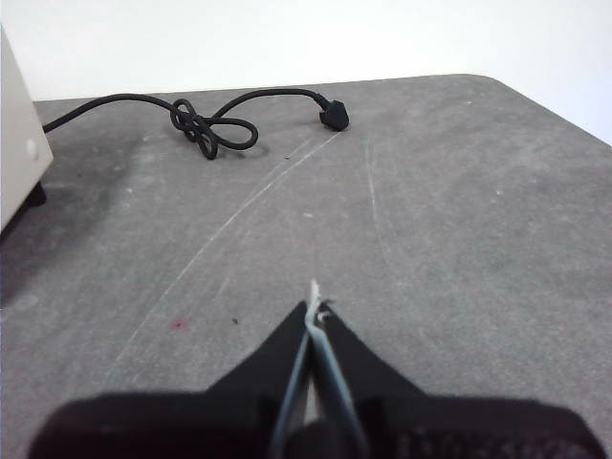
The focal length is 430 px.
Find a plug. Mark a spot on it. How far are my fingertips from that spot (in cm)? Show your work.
Where the fingertips would meet: at (313, 311), depth: about 13.4 cm
Plug: at (335, 117), depth: about 54.9 cm
Forward = object depth - fingertip depth = 54.9 - 13.4 = 41.5 cm
Right of the fingertips: about 2.8 cm
Down from the fingertips: about -16.8 cm
Straight-line distance = sqrt(forward^2 + right^2 + down^2) = sqrt(41.5^2 + 2.8^2 + (-16.8)^2) = 44.9 cm
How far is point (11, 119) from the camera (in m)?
0.35
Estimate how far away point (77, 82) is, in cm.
68.5
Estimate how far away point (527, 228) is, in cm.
36.7
